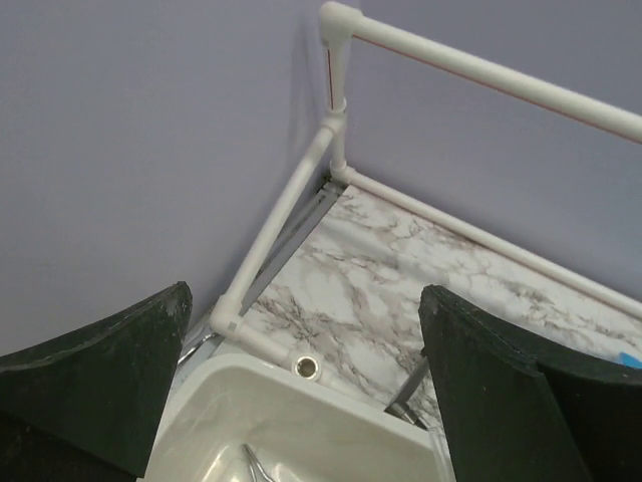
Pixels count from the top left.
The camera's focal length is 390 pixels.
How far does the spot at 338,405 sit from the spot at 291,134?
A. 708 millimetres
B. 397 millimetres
B
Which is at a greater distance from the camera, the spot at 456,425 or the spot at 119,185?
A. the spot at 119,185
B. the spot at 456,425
A
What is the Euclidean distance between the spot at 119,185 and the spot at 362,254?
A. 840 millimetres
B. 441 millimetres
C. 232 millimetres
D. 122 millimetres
B
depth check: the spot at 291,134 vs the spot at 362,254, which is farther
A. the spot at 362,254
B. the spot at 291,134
A
